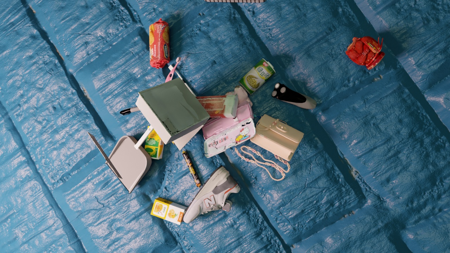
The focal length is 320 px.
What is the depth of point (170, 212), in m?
1.159
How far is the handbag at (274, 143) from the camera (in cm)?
112.6
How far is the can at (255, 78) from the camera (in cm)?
112.6
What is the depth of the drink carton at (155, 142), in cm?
119.3
